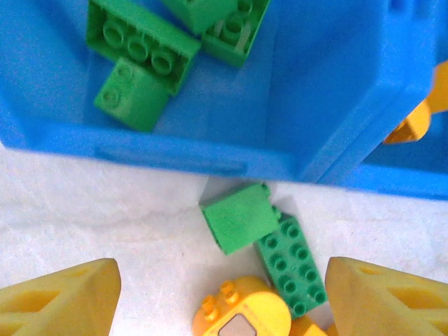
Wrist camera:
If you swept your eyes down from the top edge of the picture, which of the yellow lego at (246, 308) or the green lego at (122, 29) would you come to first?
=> The green lego
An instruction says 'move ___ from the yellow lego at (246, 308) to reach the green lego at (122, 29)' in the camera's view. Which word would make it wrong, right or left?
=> Right
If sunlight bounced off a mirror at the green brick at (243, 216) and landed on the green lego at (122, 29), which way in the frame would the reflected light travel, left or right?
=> Left
